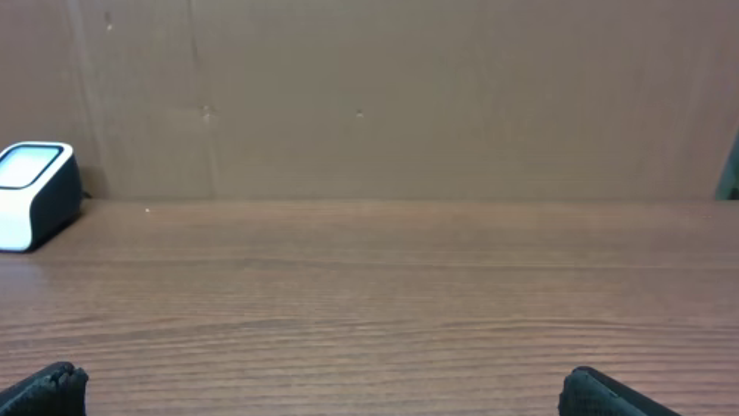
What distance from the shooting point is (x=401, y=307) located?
424 mm

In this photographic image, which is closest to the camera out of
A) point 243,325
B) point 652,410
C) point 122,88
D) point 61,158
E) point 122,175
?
point 652,410

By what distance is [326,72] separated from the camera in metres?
0.57

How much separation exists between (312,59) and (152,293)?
1.045ft

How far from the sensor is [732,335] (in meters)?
0.41

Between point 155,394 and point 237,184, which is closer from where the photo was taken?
point 155,394

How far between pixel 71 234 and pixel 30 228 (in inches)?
2.21

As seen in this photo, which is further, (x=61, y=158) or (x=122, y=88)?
(x=122, y=88)

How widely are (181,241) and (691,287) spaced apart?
0.52 m

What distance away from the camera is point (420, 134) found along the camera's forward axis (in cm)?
60.9

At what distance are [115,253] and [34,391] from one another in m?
0.48

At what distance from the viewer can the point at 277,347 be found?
0.37m

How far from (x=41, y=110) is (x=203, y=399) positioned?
471mm

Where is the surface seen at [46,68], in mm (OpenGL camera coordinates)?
(-394, 171, -553)

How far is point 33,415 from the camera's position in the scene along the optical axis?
7.2cm

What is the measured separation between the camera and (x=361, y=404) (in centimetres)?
32.2

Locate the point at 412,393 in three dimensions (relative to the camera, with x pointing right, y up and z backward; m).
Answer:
(0.030, -0.130, -0.334)

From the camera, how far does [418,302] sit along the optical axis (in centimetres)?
43.5

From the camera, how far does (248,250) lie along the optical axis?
510 millimetres

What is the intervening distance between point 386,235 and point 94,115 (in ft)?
1.30

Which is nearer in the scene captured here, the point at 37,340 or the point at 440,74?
the point at 37,340

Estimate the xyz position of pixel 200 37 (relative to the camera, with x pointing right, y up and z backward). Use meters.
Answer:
(-0.198, 0.200, -0.547)

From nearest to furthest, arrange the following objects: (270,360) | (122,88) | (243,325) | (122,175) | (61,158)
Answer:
(270,360) → (243,325) → (61,158) → (122,88) → (122,175)
